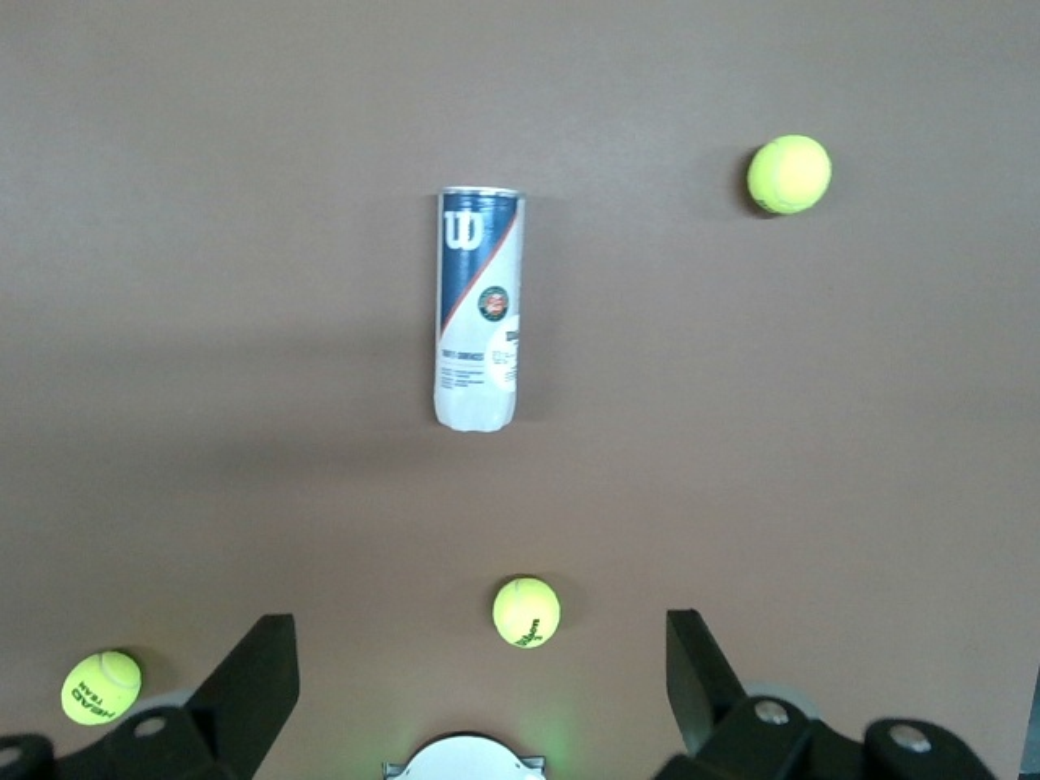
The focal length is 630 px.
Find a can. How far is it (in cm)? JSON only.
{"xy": [478, 218], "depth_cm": 51.5}
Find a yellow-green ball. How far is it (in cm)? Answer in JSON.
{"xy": [788, 174], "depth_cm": 52.7}
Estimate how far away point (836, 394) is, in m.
0.637
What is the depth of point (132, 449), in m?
0.619
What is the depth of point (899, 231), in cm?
59.7
